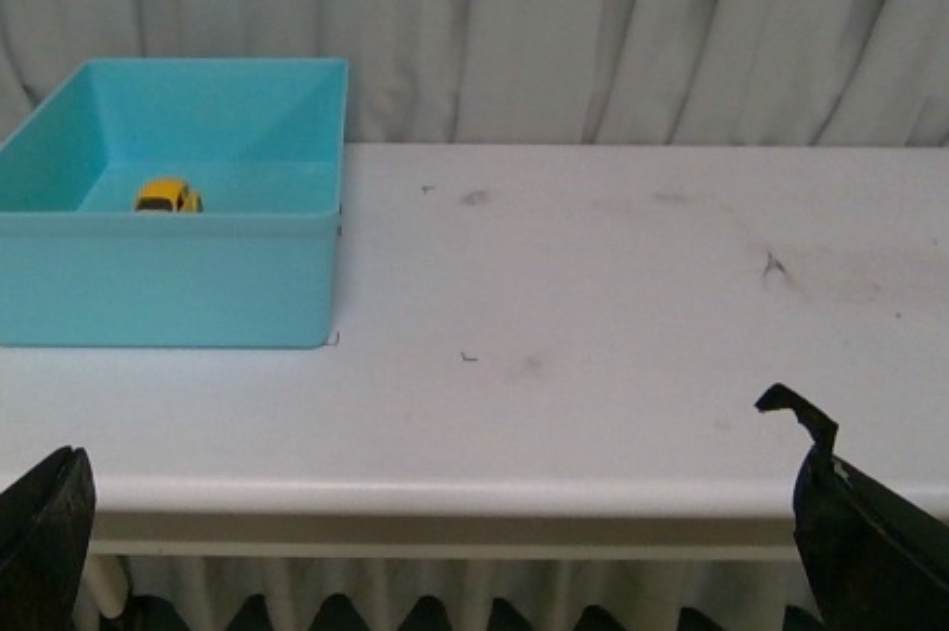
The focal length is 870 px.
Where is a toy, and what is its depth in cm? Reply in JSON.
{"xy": [167, 193], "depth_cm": 66.8}
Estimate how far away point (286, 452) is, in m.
0.477
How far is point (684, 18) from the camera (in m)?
0.713
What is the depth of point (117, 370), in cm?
53.8
